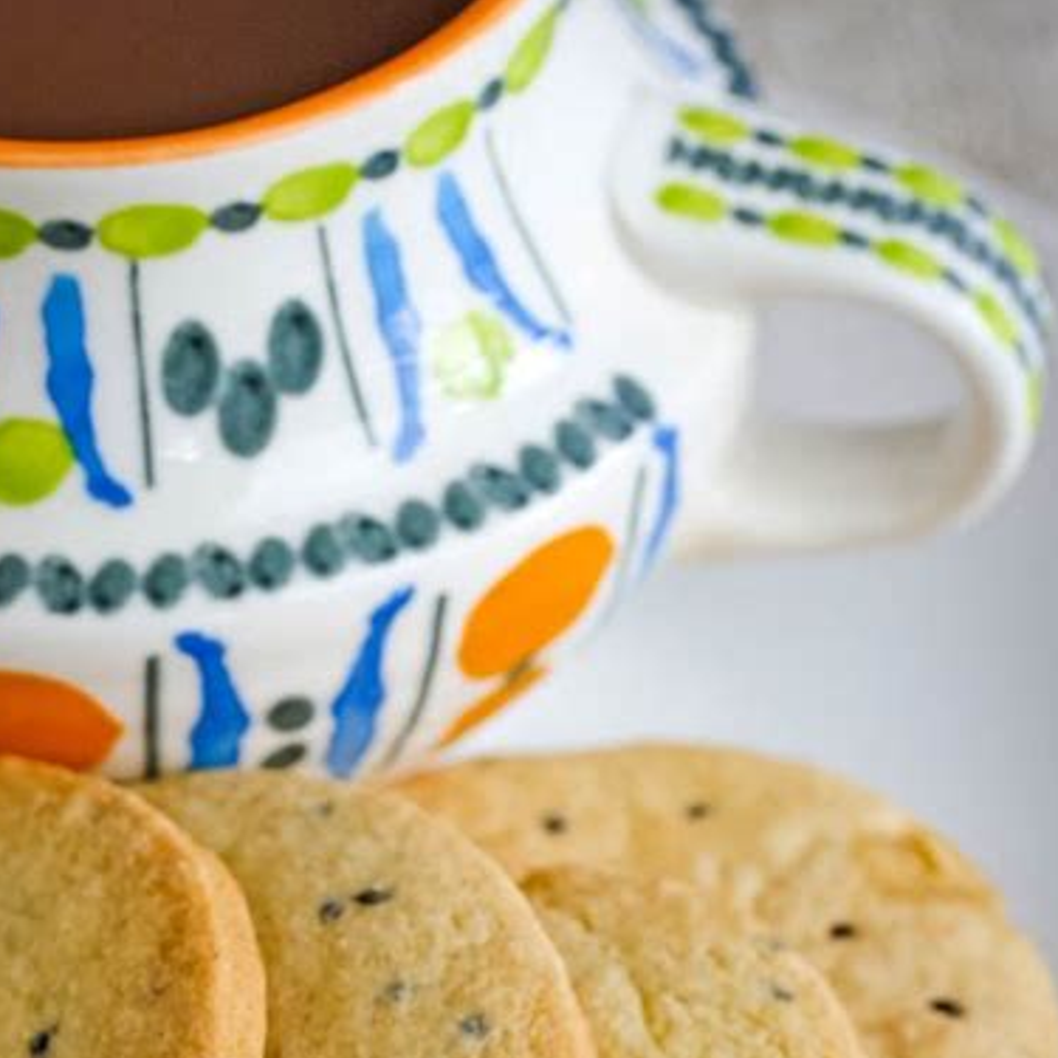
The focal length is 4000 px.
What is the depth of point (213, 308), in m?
0.336
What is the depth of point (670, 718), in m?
0.411
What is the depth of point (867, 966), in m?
0.365
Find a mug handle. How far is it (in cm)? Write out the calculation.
Position in the image: (850, 246)
Edge pixels: (681, 94), (974, 512)
Span in pixels = √((974 - 681)² + (512 - 94)²) = 510 px
Physical span ≈ 4.6 cm
Depth = focal length · physical span / span in pixels = 4000 · 4.6 / 510 = 36.1 cm
